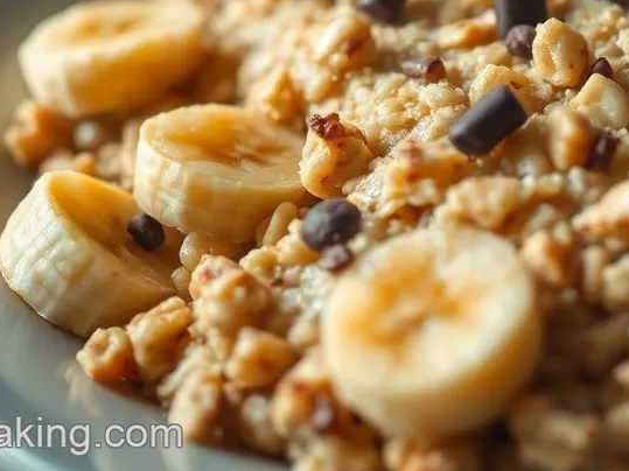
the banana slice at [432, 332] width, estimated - 1.2 inches
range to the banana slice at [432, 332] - 12.0 inches
